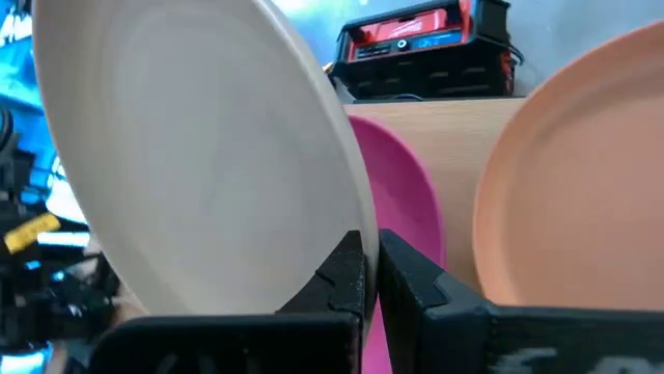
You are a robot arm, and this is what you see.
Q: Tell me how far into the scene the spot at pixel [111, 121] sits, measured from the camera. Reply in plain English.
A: The spot at pixel [111, 121] sits 17.4 cm from the camera.
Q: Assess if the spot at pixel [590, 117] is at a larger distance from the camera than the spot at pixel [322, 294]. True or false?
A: True.
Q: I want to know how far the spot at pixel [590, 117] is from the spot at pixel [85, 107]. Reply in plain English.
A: Taking depth into account, the spot at pixel [590, 117] and the spot at pixel [85, 107] are 26.7 cm apart.
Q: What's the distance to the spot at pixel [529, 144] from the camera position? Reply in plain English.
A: Seen from the camera, the spot at pixel [529, 144] lies at a depth of 18.7 cm.
